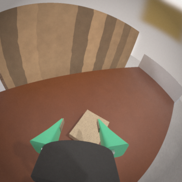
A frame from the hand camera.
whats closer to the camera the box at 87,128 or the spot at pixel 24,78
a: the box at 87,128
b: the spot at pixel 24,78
a: the box at 87,128
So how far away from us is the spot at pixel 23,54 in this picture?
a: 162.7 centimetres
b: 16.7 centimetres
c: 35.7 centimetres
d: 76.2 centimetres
c: 35.7 centimetres
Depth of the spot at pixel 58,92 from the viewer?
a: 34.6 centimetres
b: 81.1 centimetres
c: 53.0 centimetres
a: 34.6 centimetres
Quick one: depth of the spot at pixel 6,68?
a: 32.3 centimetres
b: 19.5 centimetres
a: 32.3 centimetres
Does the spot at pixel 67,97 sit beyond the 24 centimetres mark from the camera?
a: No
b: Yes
b: Yes
